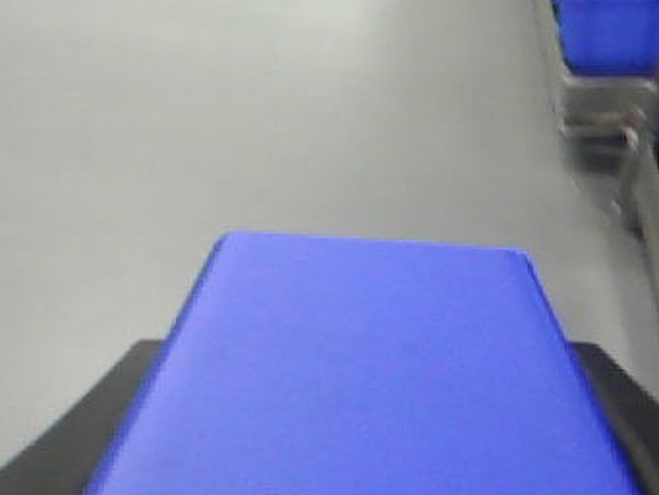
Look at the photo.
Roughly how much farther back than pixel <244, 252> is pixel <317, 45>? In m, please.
1.91m
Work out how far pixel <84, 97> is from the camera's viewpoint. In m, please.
1.86m
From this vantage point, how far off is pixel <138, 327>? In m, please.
1.45m
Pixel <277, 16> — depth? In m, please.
2.11m
